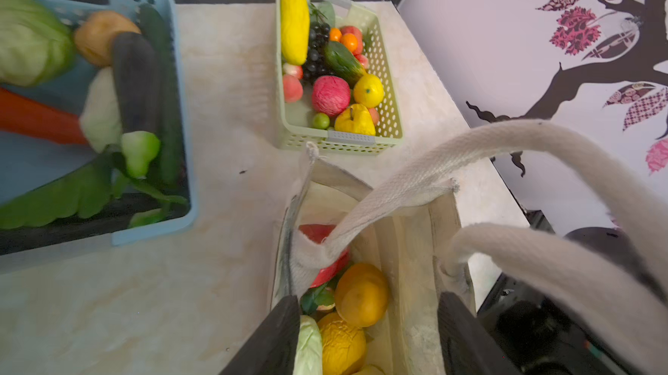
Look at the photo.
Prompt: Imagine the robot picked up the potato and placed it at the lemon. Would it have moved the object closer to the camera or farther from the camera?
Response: Farther

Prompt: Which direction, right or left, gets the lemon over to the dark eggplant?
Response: Left

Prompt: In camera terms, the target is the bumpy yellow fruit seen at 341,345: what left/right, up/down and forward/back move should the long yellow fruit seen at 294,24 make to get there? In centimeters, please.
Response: Right by 8.9 centimetres, then down by 40.4 centimetres, then back by 12.5 centimetres

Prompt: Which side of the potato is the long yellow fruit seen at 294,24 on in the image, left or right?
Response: Right

